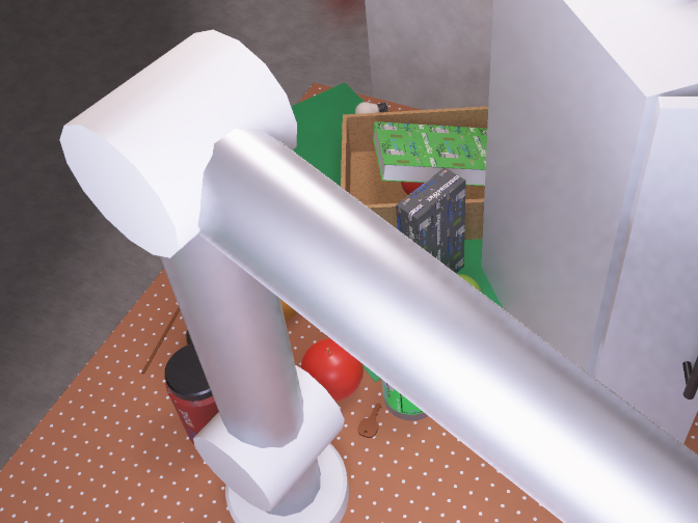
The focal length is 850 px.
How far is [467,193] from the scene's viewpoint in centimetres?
126.8

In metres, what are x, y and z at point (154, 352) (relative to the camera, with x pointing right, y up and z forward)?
(-0.257, -0.120, 1.130)

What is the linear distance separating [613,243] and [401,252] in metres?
0.30

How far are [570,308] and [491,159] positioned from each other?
0.22 m

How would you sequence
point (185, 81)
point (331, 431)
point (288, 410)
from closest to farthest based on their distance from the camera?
point (185, 81) → point (288, 410) → point (331, 431)

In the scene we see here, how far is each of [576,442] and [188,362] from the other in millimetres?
573

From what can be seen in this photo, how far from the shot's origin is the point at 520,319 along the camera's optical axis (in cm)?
106.5

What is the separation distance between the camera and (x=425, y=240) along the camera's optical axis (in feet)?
3.48

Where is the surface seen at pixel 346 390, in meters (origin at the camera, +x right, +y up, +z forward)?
(-0.003, -0.155, 1.022)

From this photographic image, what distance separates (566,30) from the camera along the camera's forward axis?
71.7 centimetres

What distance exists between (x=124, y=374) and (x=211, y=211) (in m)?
0.65

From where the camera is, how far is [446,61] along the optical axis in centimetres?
161.0

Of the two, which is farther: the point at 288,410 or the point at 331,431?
the point at 331,431

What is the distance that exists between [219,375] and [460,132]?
0.67 m

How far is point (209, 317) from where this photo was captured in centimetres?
65.4

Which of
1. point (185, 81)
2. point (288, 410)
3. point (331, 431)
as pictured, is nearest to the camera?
point (185, 81)

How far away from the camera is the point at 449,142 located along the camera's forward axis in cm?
122.8

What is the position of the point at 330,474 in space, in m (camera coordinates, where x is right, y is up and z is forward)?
(-0.020, -0.240, 0.959)

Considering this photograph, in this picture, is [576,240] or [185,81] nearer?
[185,81]

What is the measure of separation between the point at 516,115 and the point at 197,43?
428mm

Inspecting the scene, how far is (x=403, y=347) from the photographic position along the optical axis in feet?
1.64

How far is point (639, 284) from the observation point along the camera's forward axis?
761 millimetres
